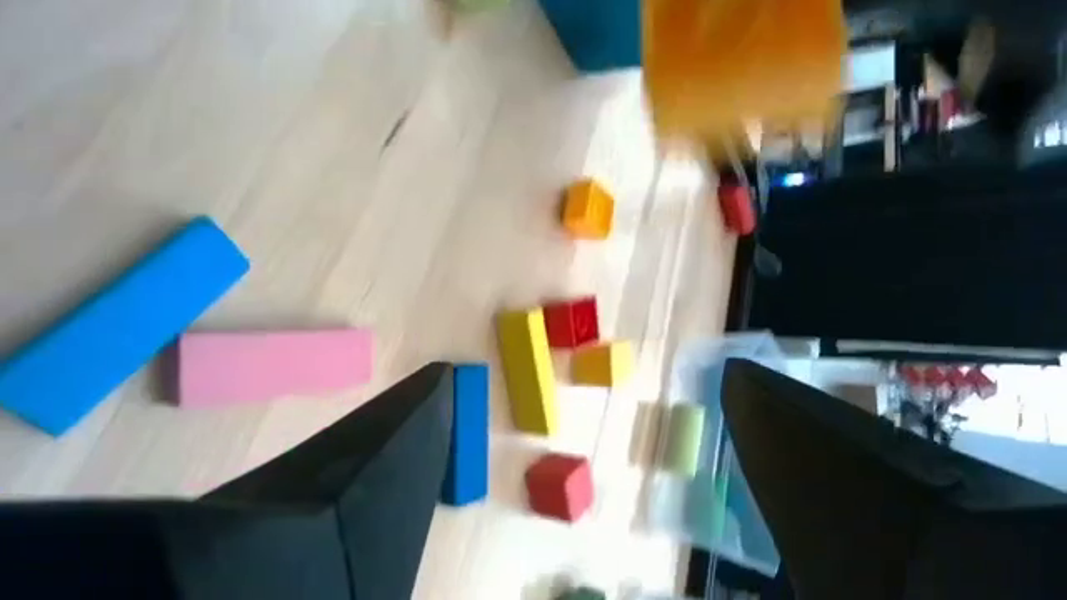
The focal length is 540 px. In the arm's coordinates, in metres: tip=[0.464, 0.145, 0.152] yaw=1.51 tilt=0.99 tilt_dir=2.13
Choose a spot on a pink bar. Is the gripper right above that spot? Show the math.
Pink bar: pixel (275, 364)
Where the gripper would land: (261, 383)
Error right in the picture ≈ 0.005 m
Error up in the picture ≈ 0.007 m
Picture right, in the arm's axes = (cos(yaw), sin(yaw)) = (cos(1.51), sin(1.51)) = (0.061, 0.998)
Picture up, in the arm's axes = (-sin(yaw), cos(yaw)) = (-0.998, 0.061)
Move = error right · picture right + error up · picture up = 0.005 · (0.061, 0.998) + 0.007 · (-0.998, 0.061) = (-0.007, 0.005) m
New position = tip + move = (0.464, 0.145) + (-0.007, 0.005) = (0.457, 0.150) m
Distance to move = √((-0.007)² + 0.005²) = 0.009 m
Lined up (within 0.02 m)? 0.009 < 0.02, so yes
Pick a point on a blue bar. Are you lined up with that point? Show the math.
Blue bar: pixel (117, 320)
Where the gripper would land: (261, 383)
Error right in the picture ≈ -0.046 m
Error up in the picture ≈ 0.019 m
Picture right, in the arm's axes = (cos(yaw), sin(yaw)) = (cos(1.51), sin(1.51)) = (0.061, 0.998)
Picture up, in the arm's axes = (-sin(yaw), cos(yaw)) = (-0.998, 0.061)
Move = error right · picture right + error up · picture up = -0.046 · (0.061, 0.998) + 0.019 · (-0.998, 0.061) = (-0.022, -0.045) m
New position = tip + move = (0.464, 0.145) + (-0.022, -0.045) = (0.442, 0.100) m
Distance to move = √((-0.022)² + (-0.045)²) = 0.050 m
Lined up (within 0.02 m)? 0.050 ≥ 0.02, so no
